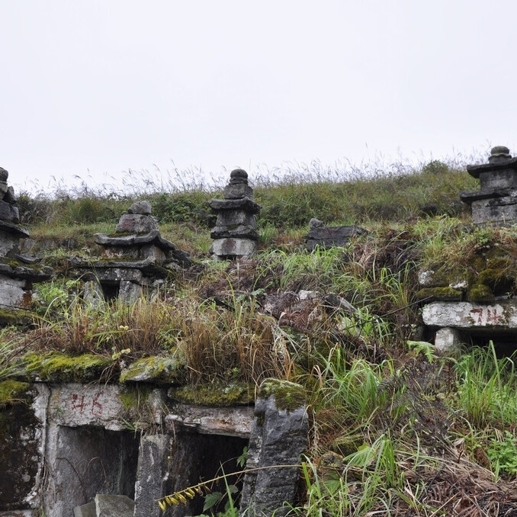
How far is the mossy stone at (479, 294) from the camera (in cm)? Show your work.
Opposite edges: (467, 295), (494, 295)
Actual size ≈ 27.0 cm
Apparent size = 494 - 467 = 27 px
Focal length ≈ 650 px
Depth = focal length * actual size / apparent size = 650 * 27.0 / 27 = 650.0 cm
